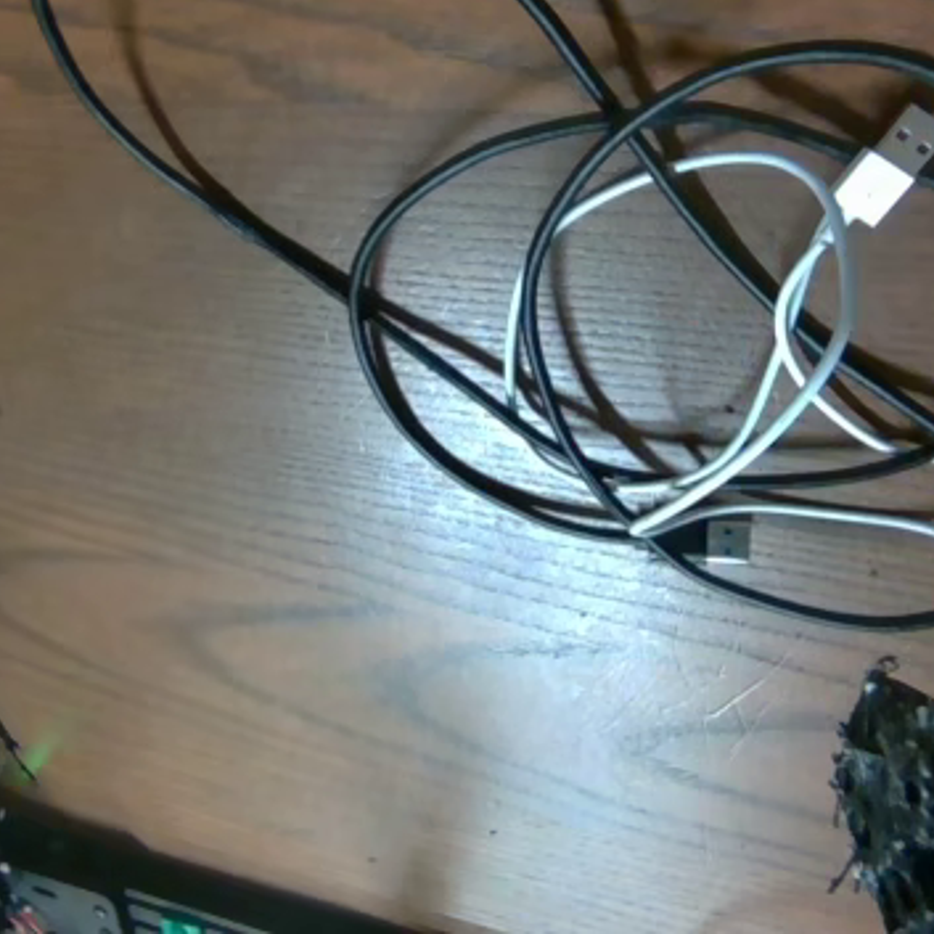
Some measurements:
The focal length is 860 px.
Moving straight along its axis, the tool tip reaches the level of the black plug near (x=718, y=535) after 159 mm.
Relative to the gripper's fingertips, the white USB plug near (x=906, y=154) is positioned 118 mm to the right, 52 mm up and 137 mm forward.
The lateral move that lines the hand up with the black plug near (x=718, y=535) is 99 mm to the right.
